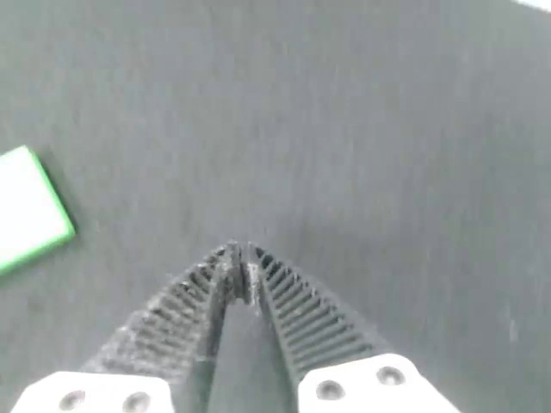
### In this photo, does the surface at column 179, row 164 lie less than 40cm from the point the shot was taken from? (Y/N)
Y

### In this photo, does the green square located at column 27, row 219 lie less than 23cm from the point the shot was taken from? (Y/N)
Y

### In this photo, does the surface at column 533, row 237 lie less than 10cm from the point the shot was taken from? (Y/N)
N

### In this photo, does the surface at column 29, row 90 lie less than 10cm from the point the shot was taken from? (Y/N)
N

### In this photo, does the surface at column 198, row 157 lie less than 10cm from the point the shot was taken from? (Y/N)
N

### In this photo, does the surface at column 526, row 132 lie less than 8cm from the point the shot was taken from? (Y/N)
N

